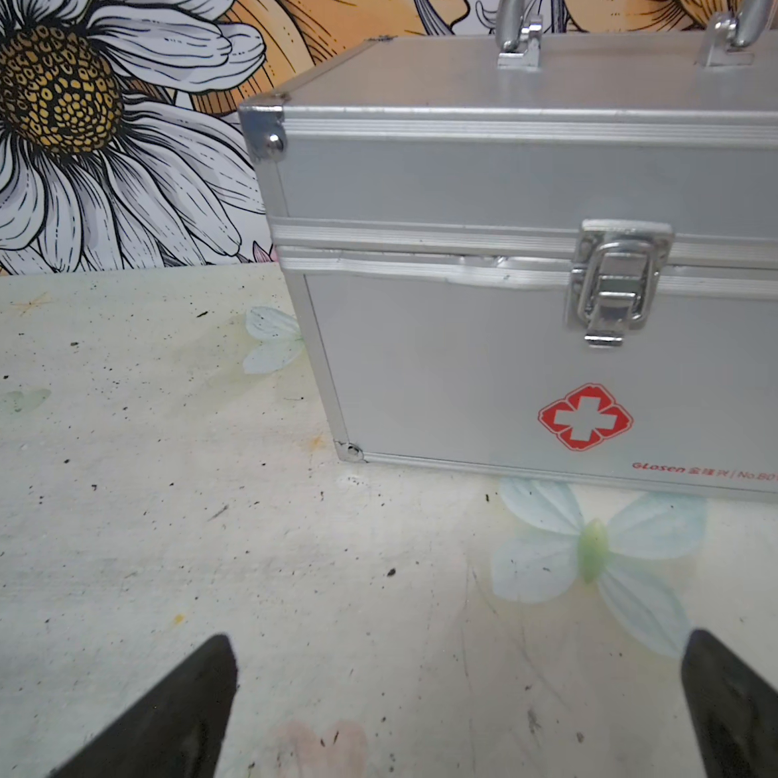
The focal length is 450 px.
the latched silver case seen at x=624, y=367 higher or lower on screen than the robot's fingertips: higher
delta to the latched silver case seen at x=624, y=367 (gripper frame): right by 6 cm, up by 2 cm, forward by 10 cm
